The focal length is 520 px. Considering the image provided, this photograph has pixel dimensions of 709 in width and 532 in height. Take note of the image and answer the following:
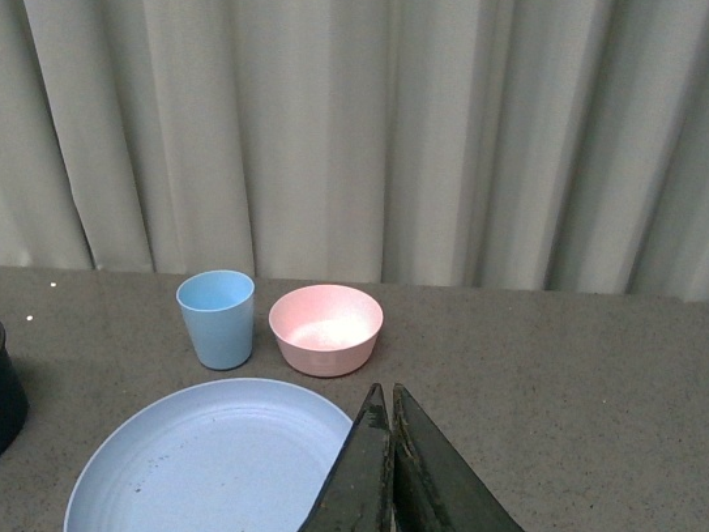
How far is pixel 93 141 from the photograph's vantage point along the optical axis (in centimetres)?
59.9

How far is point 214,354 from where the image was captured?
52.0 cm

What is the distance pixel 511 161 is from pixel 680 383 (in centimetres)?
30.5

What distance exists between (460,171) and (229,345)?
330mm

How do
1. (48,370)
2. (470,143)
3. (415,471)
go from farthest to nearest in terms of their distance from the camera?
(470,143), (48,370), (415,471)

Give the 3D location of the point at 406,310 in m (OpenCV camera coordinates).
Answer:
(0.063, 0.055, 0.641)

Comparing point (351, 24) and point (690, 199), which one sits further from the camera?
point (690, 199)

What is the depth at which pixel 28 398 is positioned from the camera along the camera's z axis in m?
0.49

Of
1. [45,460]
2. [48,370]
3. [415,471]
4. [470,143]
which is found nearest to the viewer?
[415,471]

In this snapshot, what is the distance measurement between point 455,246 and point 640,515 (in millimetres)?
360

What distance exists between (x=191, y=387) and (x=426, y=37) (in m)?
0.43

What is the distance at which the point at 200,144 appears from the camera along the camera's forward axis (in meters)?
0.60

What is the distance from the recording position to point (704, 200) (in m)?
0.63

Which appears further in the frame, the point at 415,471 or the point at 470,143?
the point at 470,143

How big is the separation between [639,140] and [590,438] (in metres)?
0.34

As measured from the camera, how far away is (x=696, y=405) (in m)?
0.50

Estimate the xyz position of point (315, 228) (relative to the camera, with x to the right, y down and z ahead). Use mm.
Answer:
(-50, -48, 661)

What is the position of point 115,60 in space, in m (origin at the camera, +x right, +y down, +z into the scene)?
(-0.274, -0.235, 0.585)

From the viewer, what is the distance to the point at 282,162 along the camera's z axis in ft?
2.08

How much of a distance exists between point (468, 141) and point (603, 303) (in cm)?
26.9

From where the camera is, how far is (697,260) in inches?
25.79

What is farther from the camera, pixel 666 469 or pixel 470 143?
pixel 470 143

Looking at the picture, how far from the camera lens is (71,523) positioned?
346 millimetres
